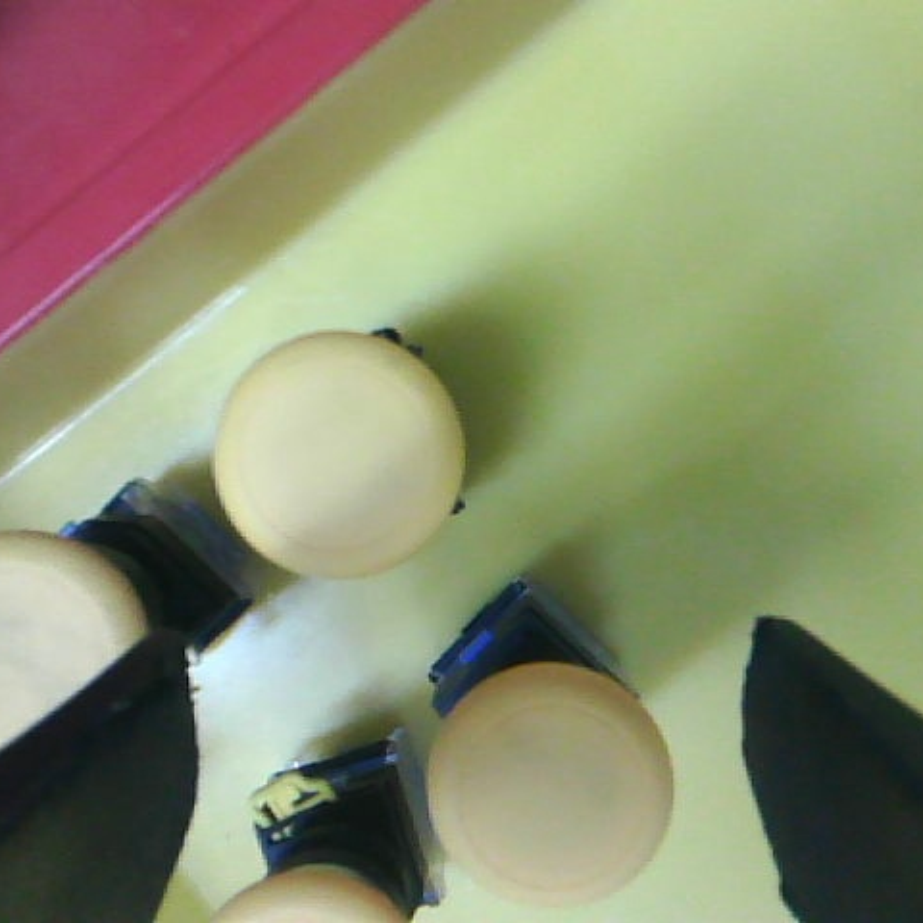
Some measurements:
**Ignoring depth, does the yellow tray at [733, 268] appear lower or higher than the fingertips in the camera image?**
Higher

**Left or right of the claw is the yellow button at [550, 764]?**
Right

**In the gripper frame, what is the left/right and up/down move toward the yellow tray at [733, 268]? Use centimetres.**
Right 5.7 cm and up 3.2 cm

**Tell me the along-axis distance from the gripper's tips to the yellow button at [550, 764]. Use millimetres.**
21 mm

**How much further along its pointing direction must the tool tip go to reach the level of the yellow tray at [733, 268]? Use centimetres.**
11.7 cm

